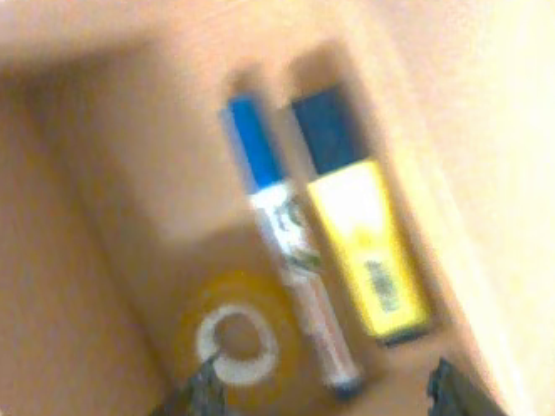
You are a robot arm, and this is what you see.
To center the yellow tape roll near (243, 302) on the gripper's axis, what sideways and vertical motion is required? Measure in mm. Left: 38 mm and down: 68 mm.
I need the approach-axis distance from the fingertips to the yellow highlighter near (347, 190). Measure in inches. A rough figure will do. 5 in.
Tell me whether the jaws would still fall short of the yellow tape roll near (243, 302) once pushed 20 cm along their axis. No.
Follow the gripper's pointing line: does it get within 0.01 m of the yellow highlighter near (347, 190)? No.
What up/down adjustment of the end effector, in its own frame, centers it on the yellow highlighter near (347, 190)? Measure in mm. Down: 20 mm.
